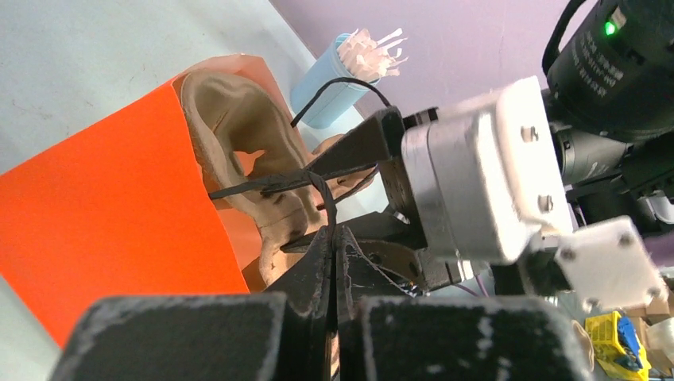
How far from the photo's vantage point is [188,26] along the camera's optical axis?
0.598 meters

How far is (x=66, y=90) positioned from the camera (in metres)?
0.446

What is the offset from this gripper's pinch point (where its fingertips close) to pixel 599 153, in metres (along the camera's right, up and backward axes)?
(0.128, 0.036, -0.015)

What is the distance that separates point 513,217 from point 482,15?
0.663 metres

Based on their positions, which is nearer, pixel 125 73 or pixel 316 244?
pixel 316 244

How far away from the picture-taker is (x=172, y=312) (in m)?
0.033

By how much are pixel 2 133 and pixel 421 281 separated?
1.639ft

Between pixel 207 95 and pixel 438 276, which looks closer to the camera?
pixel 438 276

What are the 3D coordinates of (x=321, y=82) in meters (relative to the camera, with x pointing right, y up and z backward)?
(-0.031, 0.194, -0.608)

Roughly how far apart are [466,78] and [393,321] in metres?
0.752

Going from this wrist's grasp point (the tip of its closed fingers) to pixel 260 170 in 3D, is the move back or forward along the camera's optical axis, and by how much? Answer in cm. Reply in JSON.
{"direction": "forward", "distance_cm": 12.0}

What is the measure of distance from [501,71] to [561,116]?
0.581 metres

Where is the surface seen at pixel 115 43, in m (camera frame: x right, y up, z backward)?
(-0.336, 0.224, -0.509)

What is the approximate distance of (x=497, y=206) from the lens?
0.085 metres

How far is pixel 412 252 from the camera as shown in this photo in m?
0.153

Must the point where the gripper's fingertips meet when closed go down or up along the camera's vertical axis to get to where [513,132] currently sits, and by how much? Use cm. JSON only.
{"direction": "up", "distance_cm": 3.3}

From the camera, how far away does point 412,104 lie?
0.788m

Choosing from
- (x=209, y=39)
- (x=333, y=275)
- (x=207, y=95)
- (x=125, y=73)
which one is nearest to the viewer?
(x=333, y=275)

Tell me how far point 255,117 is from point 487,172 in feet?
0.681

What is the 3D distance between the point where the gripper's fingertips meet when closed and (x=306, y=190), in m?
0.104

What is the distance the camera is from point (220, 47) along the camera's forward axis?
623 mm

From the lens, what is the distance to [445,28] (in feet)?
2.177

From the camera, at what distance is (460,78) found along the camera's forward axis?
702 millimetres

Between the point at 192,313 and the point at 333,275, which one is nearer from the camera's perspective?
the point at 192,313

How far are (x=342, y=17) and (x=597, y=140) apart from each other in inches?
27.91

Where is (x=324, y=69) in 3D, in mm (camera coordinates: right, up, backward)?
(-25, 212, -591)

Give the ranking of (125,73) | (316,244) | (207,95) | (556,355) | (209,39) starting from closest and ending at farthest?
(556,355) < (316,244) < (207,95) < (125,73) < (209,39)
